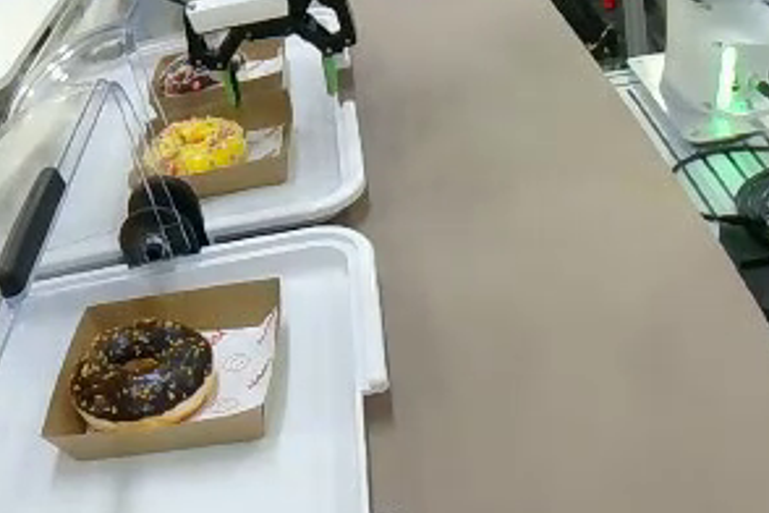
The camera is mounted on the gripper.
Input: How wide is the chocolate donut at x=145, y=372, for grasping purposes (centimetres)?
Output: Around 9.1 cm across.
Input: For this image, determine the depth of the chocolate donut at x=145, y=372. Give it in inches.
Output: Estimated at 23.2 in.
